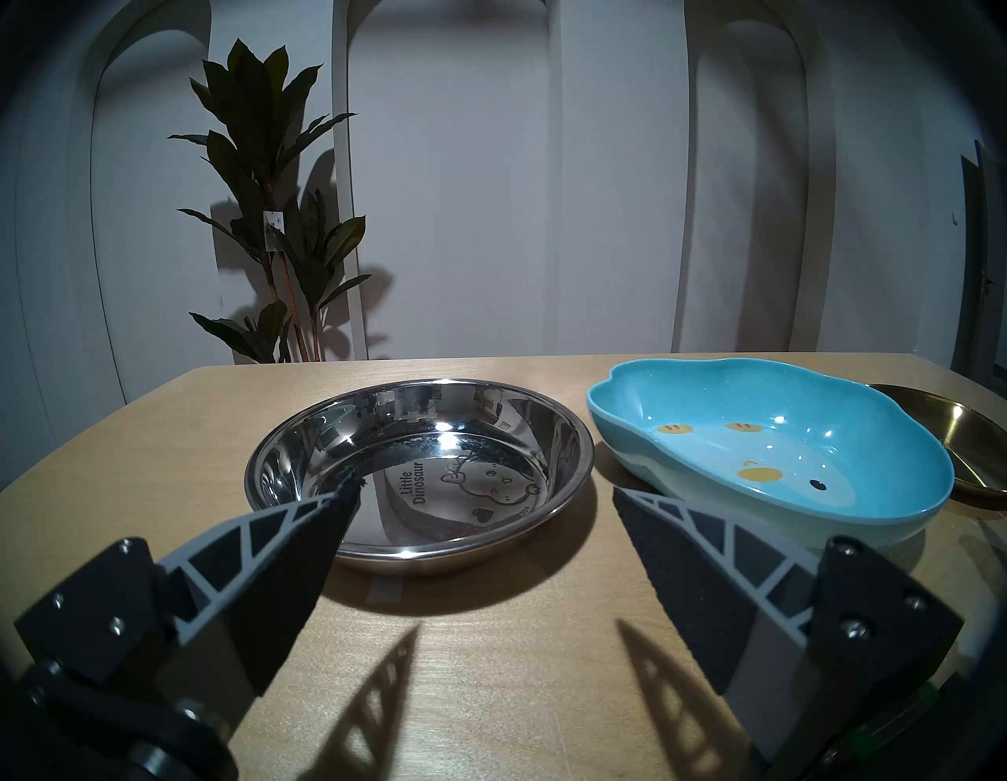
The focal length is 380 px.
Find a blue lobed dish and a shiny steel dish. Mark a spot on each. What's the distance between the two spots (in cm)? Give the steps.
Blue lobed dish: at (799, 448), depth: about 26.8 cm
Shiny steel dish: at (466, 465), depth: about 26.4 cm
Difference across the image: about 25.5 cm
Depth difference = 26.8 - 26.4 = 0.4 cm
Total distance = sqrt(difference across the image^2 + depth difference^2) = sqrt(25.5^2 + 0.4^2) = 25.5 cm
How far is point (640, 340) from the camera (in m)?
1.545
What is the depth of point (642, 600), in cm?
15.9
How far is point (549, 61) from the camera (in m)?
1.321
